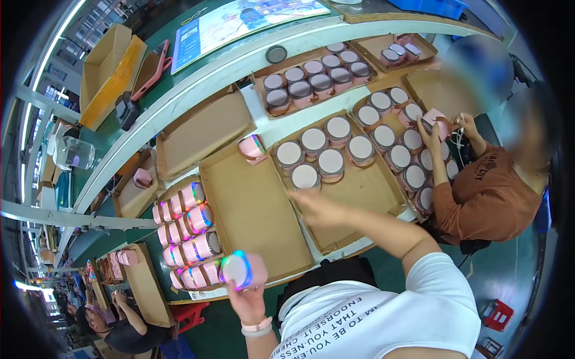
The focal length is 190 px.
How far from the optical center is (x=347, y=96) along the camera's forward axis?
67.0 centimetres

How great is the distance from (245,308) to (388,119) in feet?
2.46

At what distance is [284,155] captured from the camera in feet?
2.01

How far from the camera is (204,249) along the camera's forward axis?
593 mm

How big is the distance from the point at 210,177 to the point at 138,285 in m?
0.78

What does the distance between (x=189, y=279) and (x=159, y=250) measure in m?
0.35

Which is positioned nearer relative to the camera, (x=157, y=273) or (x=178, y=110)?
(x=178, y=110)

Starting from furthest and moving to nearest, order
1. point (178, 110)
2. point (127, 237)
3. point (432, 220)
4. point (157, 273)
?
point (127, 237) > point (157, 273) > point (432, 220) > point (178, 110)

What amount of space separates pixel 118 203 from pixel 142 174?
17.02 inches

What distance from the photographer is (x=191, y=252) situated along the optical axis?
0.60m

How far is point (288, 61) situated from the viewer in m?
0.70

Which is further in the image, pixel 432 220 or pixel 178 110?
pixel 432 220

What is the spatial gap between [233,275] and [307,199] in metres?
0.25

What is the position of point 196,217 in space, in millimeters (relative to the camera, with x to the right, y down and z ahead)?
(-316, 118, 628)

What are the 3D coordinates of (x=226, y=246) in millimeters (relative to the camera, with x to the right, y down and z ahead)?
(-202, 228, 637)

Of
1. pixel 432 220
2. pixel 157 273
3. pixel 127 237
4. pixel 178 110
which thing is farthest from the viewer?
pixel 127 237

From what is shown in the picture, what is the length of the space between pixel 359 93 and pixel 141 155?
1.15 meters

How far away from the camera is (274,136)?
0.71m

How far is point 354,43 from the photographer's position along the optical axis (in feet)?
2.12

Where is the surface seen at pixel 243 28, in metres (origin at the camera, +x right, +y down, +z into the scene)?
(-0.061, -0.251, 0.210)

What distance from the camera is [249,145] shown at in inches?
24.86

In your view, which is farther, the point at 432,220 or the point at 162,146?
the point at 162,146

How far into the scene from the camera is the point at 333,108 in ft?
2.21
